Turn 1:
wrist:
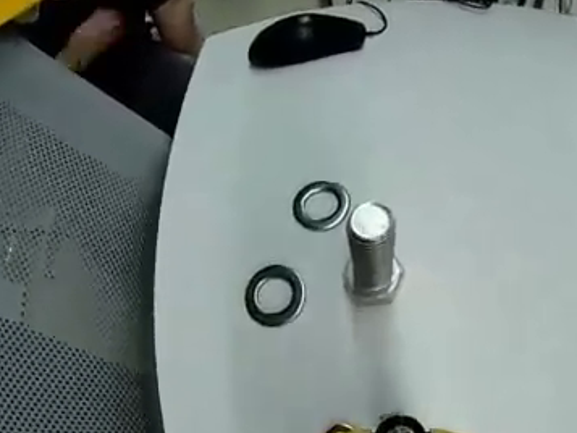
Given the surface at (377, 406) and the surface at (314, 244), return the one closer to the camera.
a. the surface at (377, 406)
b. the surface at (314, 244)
a.

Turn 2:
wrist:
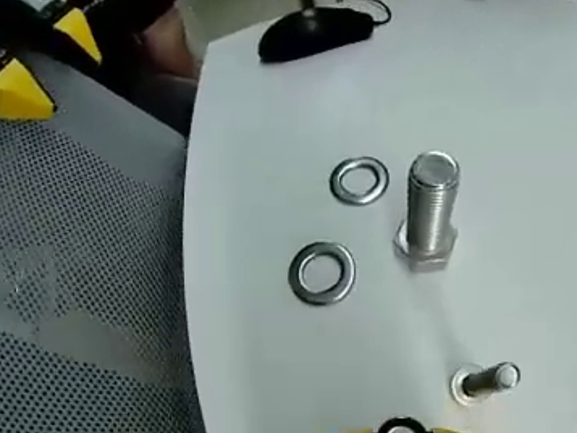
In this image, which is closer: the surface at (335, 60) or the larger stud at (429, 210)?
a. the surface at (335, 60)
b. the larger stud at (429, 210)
b.

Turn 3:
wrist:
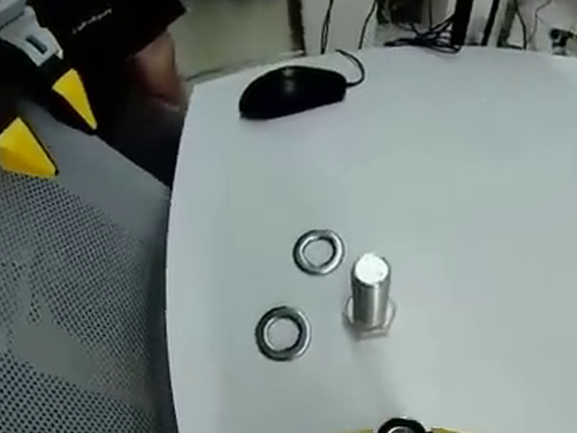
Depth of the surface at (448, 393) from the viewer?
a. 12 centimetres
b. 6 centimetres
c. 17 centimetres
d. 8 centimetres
c.

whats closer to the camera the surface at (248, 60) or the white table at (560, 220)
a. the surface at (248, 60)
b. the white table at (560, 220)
b.

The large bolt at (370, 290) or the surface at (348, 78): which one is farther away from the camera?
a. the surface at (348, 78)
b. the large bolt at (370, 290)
a.

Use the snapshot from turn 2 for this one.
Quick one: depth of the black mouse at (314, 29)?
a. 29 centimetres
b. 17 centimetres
a.

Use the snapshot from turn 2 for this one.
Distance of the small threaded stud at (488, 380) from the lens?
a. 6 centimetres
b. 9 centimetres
b.

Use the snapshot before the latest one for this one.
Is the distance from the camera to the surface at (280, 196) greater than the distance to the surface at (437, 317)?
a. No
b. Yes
b.

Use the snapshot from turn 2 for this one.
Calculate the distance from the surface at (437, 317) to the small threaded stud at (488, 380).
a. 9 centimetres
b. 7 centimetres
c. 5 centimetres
b.

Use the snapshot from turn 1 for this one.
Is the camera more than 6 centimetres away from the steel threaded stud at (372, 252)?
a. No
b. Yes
b.

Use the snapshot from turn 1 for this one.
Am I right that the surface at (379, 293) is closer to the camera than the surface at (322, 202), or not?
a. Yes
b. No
a.

